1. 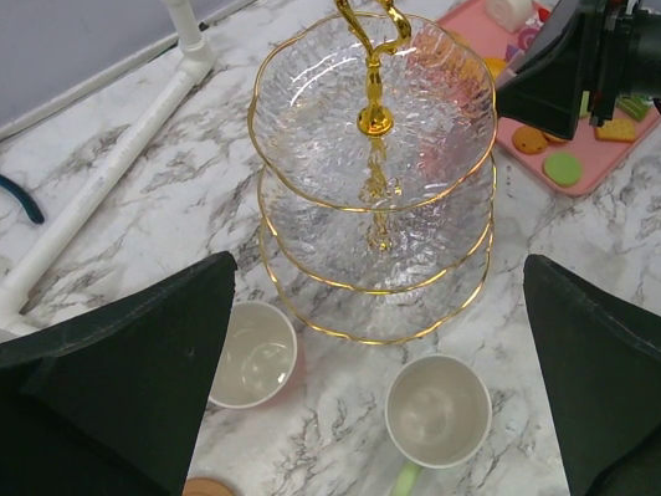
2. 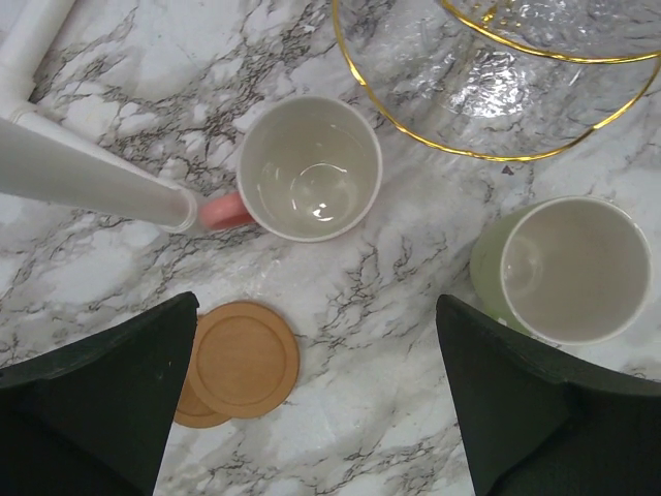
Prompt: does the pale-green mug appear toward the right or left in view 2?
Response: Right.

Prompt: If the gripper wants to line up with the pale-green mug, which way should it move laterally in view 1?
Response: Right.

